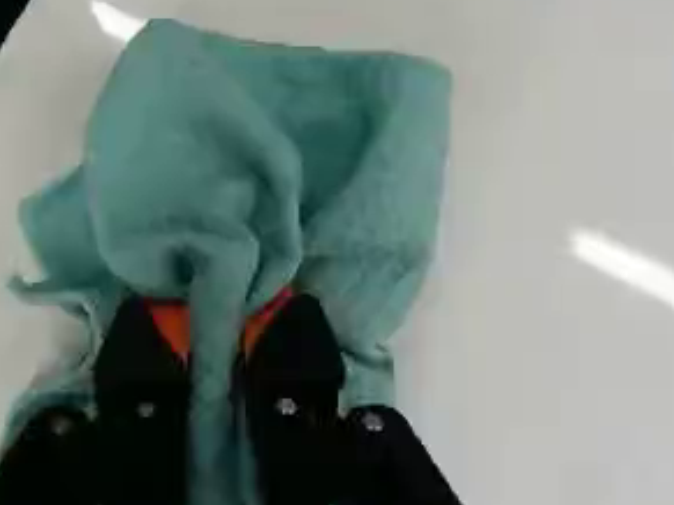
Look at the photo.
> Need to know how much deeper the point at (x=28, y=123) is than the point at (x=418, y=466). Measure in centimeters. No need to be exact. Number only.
7
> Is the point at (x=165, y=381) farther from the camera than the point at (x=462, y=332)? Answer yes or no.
No
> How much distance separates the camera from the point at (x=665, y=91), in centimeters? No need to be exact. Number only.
26
